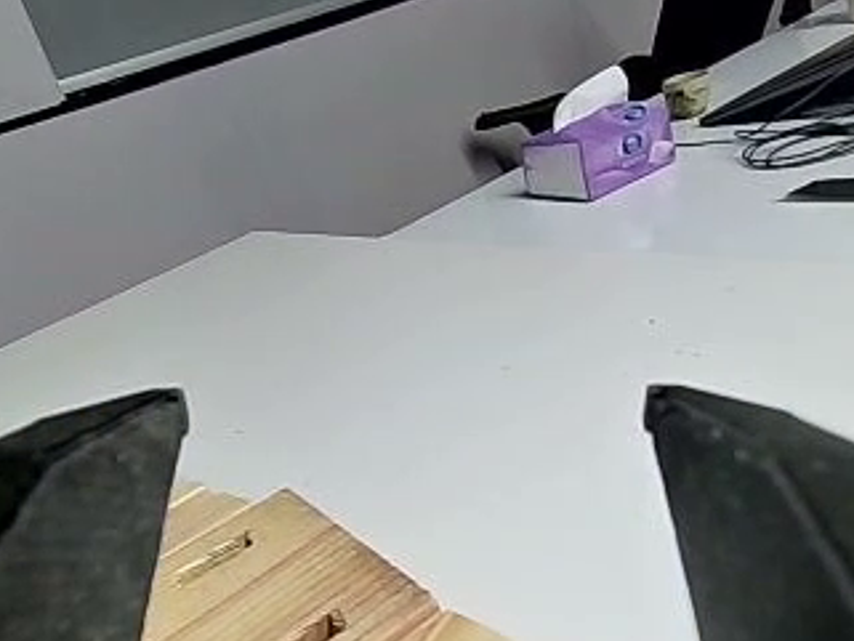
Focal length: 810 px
How long is the purple tissue box at pixel x=607, y=150 in cm? Roughly is fine.
=> 14 cm
Tell me the width of the purple tissue box at pixel x=607, y=150 in the real world. (Unit: cm) Roughly is fine.
=> 7 cm
